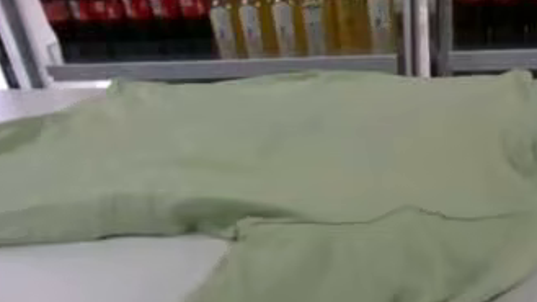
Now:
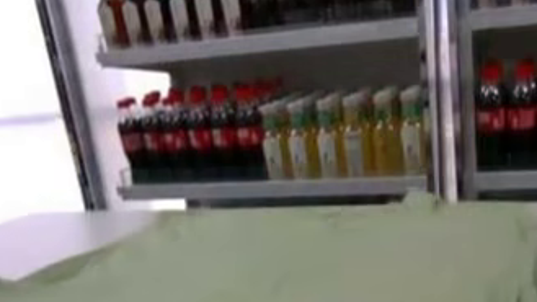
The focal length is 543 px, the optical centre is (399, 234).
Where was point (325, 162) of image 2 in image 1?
[282, 37]
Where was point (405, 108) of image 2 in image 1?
out of view
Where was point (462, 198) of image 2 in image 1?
[436, 79]
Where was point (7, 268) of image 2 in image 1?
out of view
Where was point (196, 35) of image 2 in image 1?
out of view
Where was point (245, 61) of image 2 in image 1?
out of view
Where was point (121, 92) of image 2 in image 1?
out of view
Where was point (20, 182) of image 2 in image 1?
out of view
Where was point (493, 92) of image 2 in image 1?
out of view
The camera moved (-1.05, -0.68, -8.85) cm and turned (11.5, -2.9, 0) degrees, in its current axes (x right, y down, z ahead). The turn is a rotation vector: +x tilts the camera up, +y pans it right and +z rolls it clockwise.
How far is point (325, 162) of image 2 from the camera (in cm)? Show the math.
In image 1: (282, 37)
Lens distortion: small
Without the rotation = (282, 37) rotated by (-11.5, 2.9, 0) degrees = (316, 155)
Disparity in x = 316 - 325 = -9 px, too small to triangulate
Depth ≈ 135.7 cm
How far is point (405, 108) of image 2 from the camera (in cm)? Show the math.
In image 1: out of view, so can't triangulate
Depth ≈ 128.7 cm
